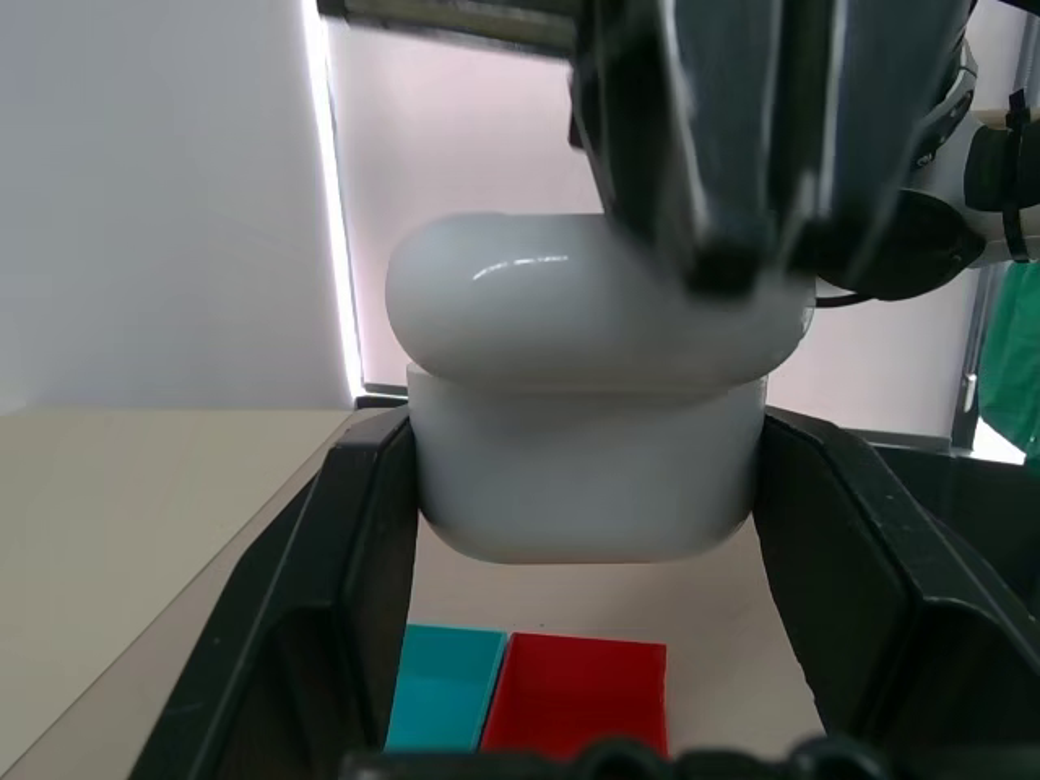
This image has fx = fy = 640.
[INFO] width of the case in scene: 5 centimeters.
